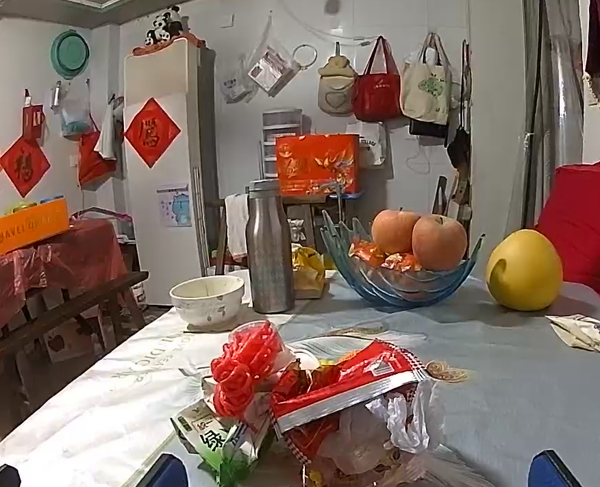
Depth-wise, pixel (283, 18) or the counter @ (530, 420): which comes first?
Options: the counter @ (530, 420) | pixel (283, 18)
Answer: the counter @ (530, 420)
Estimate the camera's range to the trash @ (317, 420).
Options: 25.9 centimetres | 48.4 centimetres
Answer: 25.9 centimetres
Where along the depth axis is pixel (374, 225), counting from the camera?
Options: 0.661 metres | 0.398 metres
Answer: 0.661 metres
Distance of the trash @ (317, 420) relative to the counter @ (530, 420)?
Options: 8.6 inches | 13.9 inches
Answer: 8.6 inches
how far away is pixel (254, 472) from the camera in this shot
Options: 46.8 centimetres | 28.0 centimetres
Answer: 28.0 centimetres
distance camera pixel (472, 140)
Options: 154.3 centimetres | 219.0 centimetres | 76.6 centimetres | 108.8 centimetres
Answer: 219.0 centimetres
